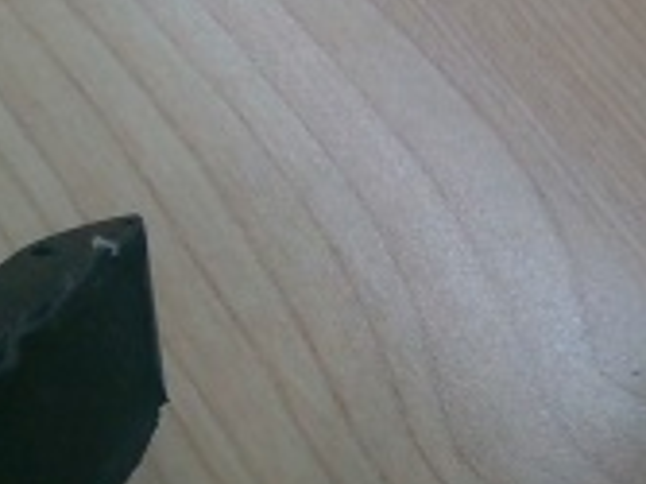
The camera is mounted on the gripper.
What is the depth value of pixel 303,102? 14.2 cm
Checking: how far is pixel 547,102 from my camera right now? 14.0 cm
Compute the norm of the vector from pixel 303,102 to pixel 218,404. 5.0 cm
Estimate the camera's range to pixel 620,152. 13.6 cm
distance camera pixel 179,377 13.1 cm
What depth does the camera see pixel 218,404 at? 13.0 cm
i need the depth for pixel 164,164 14.0 cm
